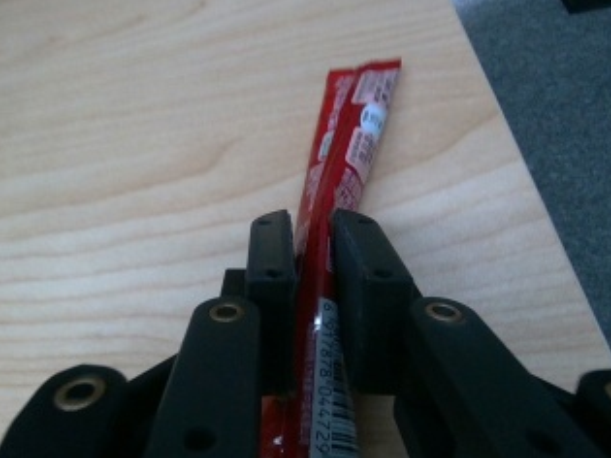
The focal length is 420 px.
Is pixel (x=526, y=144) nearer the camera than pixel (x=301, y=101) is? Answer yes or no.
no
I'm wondering how far pixel (x=526, y=144) is from pixel (x=503, y=348). A rough figure will do. Spell it out.
ninety-one centimetres
Depth to pixel (x=503, y=348), please. A rough figure will do. Spell it out.
six centimetres
Who is nearer to the camera, pixel (x=536, y=206) or pixel (x=555, y=369)?
pixel (x=555, y=369)
